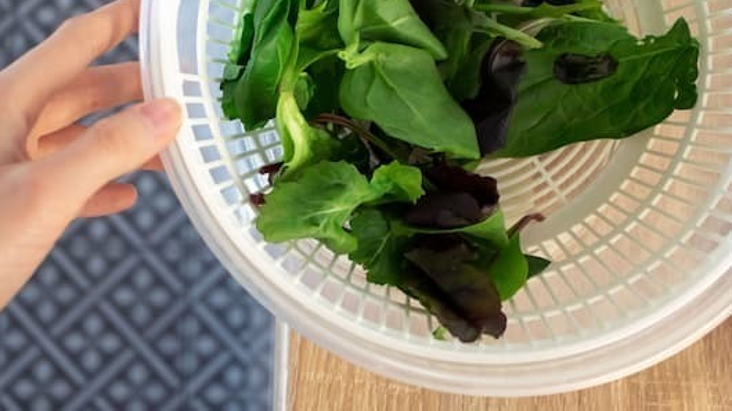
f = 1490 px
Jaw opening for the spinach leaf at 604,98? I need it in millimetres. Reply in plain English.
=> About 53 millimetres across.
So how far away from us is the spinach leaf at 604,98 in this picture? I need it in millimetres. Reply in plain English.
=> Maybe 633 millimetres.
